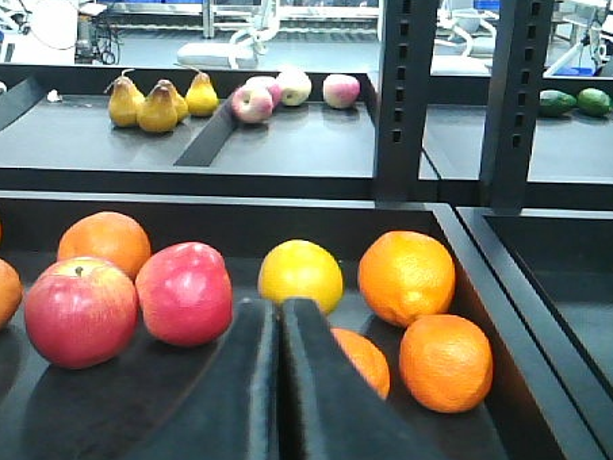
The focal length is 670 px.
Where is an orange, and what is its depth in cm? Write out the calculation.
Location: (406, 273)
Edge pixels: (362, 293), (451, 257)
Span in pixels = √((451 − 362)² + (293 − 257)²) = 96 px
True span ≈ 9.4 cm
Distance = focal length × true span / span in pixels = 670 × 9.4 / 96 = 65.6 cm
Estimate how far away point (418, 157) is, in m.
0.813
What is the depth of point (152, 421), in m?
0.534
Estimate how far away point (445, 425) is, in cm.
53.9
